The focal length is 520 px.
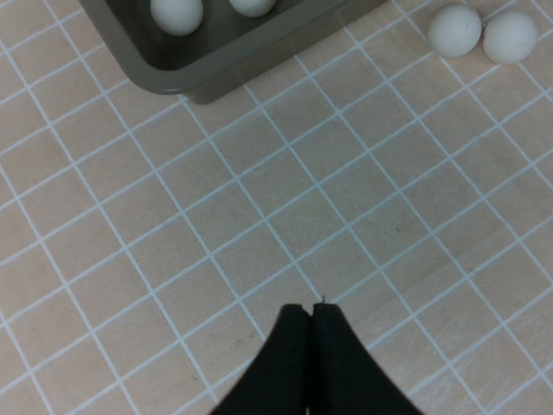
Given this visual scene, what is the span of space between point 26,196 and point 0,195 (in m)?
0.019

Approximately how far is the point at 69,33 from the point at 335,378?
1.419ft

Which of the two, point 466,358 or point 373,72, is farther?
point 373,72

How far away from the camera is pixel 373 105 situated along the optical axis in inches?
16.05

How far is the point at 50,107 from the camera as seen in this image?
0.420 metres

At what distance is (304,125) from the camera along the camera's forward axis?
1.329 ft

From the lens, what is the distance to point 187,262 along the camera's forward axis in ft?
1.243

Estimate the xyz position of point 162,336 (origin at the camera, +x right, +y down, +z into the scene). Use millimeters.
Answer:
(-79, 90, 365)

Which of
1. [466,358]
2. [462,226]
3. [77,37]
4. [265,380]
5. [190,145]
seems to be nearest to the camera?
[265,380]

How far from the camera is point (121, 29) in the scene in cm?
33.1

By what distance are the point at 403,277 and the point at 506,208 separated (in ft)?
0.308

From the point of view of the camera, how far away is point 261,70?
15.90 inches

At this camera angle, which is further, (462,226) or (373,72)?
(373,72)

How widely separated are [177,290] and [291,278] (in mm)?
81

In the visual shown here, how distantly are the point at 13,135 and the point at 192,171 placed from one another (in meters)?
0.142

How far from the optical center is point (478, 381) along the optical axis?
1.136ft

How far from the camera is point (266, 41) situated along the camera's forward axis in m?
0.326

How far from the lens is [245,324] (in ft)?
1.195

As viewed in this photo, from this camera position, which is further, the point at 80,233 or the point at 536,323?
the point at 80,233

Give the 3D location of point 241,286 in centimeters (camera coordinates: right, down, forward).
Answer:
(-2.5, 5.7, 37.2)

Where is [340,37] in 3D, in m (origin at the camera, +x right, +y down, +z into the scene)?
(0.052, -0.139, 0.426)

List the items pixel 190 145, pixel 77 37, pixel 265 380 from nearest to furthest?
pixel 265 380 < pixel 190 145 < pixel 77 37

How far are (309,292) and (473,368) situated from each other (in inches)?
4.81
